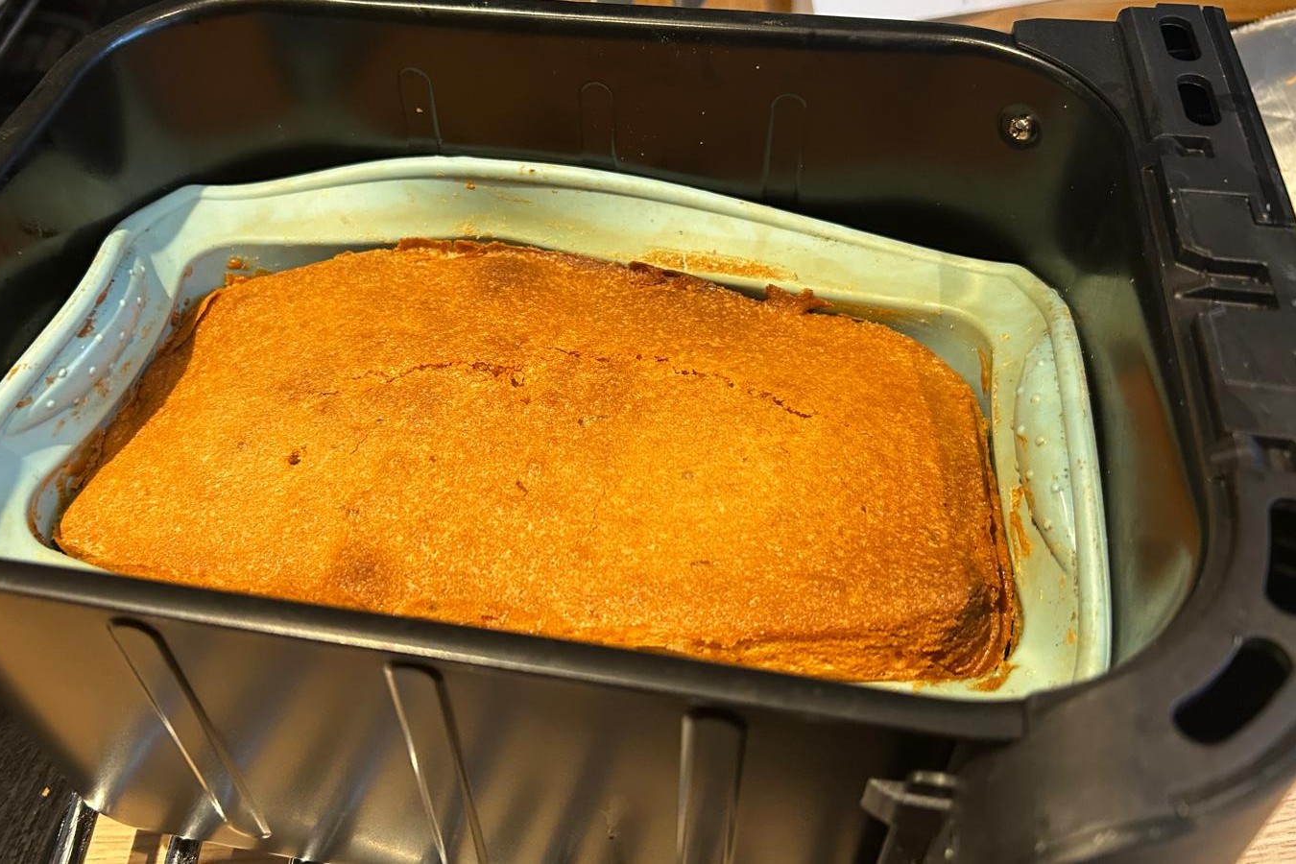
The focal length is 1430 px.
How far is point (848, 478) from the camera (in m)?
0.39
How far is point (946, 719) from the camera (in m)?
0.28
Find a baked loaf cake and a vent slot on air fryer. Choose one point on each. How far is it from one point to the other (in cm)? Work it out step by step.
Baked loaf cake: at (564, 463), depth ≈ 39.9 cm
Vent slot on air fryer: at (1291, 559), depth ≈ 31.2 cm
Offset in the image plane ≈ 16.1 cm
Depth offset = 39.9 - 31.2 = 8.7 cm
Distance = √(offset in the image plane² + depth offset²) = √(16.1² + 8.7²) = 18.3 cm
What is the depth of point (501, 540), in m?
0.39
